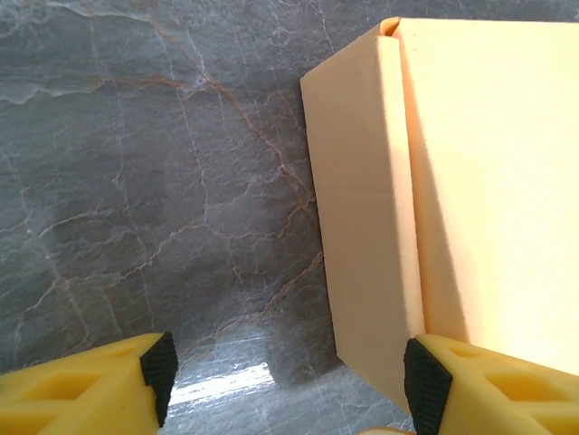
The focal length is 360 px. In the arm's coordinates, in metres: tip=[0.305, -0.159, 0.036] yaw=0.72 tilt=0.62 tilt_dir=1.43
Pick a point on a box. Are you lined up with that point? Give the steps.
Box: at (488, 181)
Where the gripper would land if lowered vertically: (251, 319)
Gap right in the image ≈ 0.047 m
Gap up in the image ≈ 0.044 m
Image right, in the arm's axes = (cos(yaw), sin(yaw)) = (cos(0.72), sin(0.72)) = (0.752, 0.659)
Image up, in the arm's axes = (-sin(yaw), cos(yaw)) = (-0.659, 0.752)
Move = gap right × image right + gap up × image up = 0.047 × (0.752, 0.659) + 0.044 × (-0.659, 0.752) = (0.006, 0.064) m
Goal = tip + move = (0.305, -0.159) + (0.006, 0.064) = (0.311, -0.095) m
Distance to move = √(0.006² + 0.064²) = 0.064 m
Lined up (within 0.02 m)? 0.064 ≥ 0.02, so no
